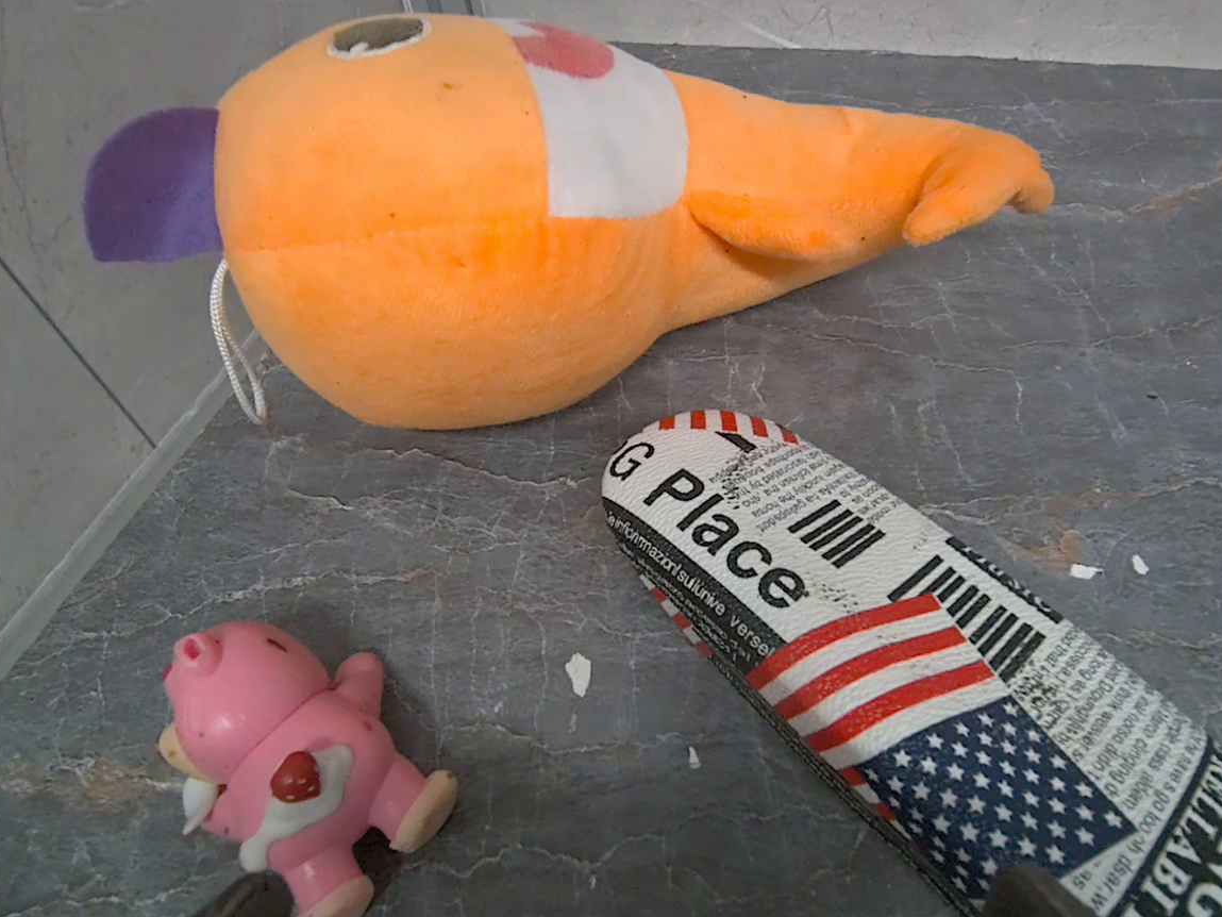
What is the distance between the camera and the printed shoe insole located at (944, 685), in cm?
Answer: 13
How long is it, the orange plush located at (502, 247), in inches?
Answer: 8
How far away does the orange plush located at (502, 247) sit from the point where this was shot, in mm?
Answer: 153
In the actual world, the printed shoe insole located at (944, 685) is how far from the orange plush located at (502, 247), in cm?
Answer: 12
